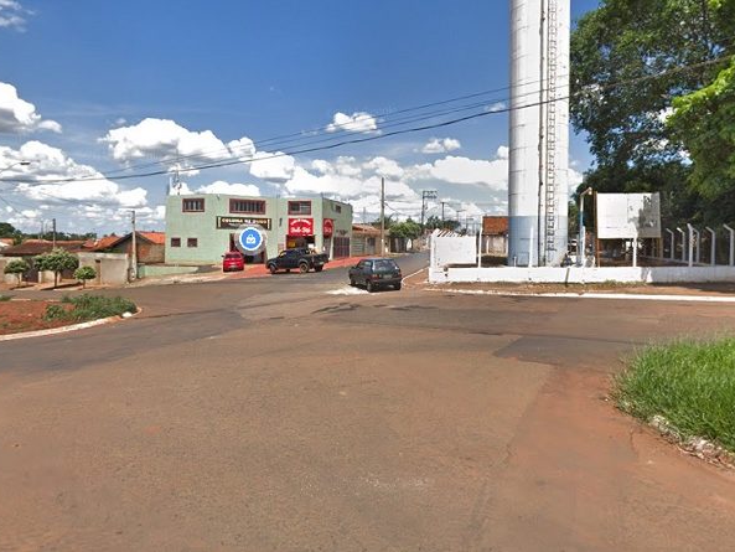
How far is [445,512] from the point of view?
3670 mm

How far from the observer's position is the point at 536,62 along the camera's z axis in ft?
88.7

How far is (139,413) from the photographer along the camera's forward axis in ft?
20.8

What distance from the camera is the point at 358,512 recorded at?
3719 mm

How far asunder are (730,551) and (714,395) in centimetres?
216

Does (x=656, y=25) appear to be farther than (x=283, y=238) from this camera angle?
No

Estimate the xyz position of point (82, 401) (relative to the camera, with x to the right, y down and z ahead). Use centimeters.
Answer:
(-360, 159, 707)

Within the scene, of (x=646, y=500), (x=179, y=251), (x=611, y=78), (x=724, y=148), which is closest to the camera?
(x=646, y=500)

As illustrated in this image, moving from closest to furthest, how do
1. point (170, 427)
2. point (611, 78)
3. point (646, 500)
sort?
point (646, 500)
point (170, 427)
point (611, 78)

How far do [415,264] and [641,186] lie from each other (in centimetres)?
2035

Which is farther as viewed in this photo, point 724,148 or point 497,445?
point 724,148

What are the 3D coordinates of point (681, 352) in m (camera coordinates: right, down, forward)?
(3.96, 0.97, 6.58)

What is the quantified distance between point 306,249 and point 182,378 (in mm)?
34586

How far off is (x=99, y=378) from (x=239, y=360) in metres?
2.13

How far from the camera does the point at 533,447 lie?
4.88 m

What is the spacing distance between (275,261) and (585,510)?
38.2 m

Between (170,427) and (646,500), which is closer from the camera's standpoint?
(646,500)

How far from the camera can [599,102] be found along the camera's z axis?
108 feet

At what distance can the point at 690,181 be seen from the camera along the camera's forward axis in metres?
21.8

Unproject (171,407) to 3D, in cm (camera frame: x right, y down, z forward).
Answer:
(-232, 156, 657)

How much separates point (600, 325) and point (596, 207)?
47.3 ft

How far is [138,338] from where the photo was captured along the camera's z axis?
44.5 feet

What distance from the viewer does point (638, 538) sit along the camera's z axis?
3.27 m
